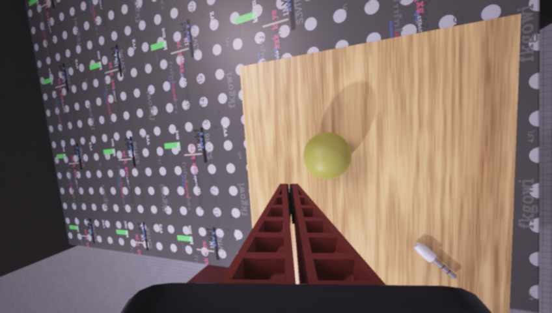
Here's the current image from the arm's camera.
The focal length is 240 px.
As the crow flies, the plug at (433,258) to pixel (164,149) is 43 centimeters.
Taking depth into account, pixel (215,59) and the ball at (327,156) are 23 centimeters apart.
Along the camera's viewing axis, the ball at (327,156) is 26 centimeters out.
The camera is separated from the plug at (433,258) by 27 centimeters.
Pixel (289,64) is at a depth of 32 centimeters.
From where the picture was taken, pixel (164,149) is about 43 centimeters away.
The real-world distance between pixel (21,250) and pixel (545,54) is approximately 156 centimeters.
